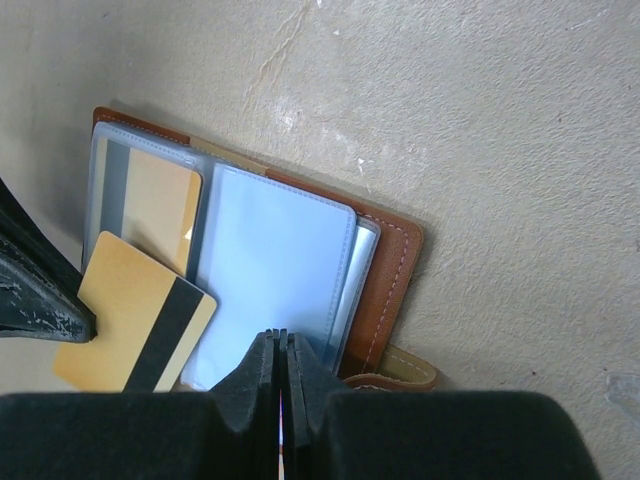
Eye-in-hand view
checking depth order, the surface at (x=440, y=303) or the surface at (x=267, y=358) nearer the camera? The surface at (x=267, y=358).
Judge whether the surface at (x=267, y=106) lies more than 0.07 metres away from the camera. Yep.
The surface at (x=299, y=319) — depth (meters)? ~0.147 metres.
